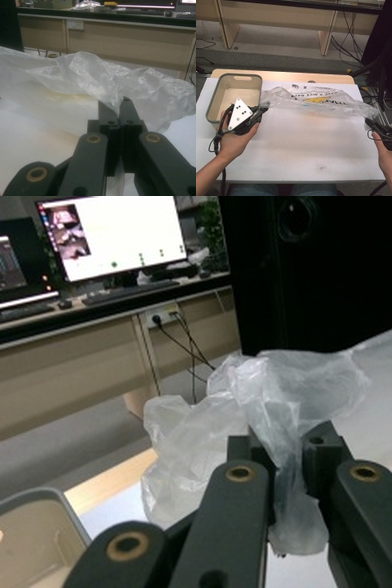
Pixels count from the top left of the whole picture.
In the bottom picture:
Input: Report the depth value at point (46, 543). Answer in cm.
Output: 35.8 centimetres
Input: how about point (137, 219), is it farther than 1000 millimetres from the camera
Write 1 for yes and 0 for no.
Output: 1
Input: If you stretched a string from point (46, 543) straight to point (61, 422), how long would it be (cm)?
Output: 225.9 centimetres
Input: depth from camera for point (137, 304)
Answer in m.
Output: 1.333 metres
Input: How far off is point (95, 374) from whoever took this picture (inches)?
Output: 65.5 inches
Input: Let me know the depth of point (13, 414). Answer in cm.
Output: 152.8 centimetres
